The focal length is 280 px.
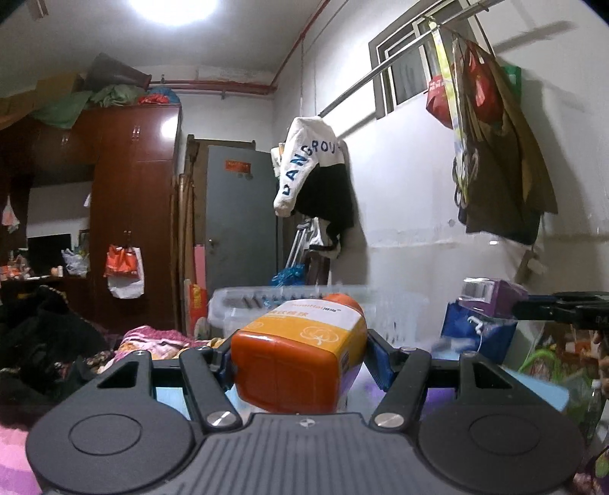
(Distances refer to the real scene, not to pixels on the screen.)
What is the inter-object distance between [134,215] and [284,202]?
1.496 meters

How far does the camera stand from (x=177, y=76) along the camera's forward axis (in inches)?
93.40

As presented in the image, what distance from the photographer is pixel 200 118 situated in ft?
8.733

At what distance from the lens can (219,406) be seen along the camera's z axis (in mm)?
67

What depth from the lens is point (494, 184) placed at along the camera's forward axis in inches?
22.09

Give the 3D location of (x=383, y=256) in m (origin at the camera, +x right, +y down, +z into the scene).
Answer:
(0.379, -0.068, 1.335)

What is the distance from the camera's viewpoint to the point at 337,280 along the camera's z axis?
1739 millimetres

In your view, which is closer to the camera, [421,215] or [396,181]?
[421,215]

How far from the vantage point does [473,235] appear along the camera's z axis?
854mm

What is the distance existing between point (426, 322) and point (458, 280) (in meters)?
0.241

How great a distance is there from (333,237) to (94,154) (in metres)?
2.186

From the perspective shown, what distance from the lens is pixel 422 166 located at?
105.8cm

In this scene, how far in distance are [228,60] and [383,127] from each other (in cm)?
232.6

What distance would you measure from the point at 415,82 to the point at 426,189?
61.3cm

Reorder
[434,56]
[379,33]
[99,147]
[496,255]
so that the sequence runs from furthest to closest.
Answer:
[99,147], [379,33], [434,56], [496,255]

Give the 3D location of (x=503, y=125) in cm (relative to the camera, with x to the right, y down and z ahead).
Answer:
(53.6, -39.0, 55.0)

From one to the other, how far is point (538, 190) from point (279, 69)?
2.733 metres

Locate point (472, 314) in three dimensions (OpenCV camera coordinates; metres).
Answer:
(0.532, 0.139, 0.782)

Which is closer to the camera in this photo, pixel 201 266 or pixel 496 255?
pixel 496 255

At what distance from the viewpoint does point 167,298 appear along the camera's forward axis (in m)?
2.196

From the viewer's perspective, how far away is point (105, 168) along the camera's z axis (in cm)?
188.6

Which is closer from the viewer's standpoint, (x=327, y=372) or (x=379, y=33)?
(x=327, y=372)

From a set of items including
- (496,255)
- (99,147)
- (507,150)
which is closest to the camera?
(507,150)
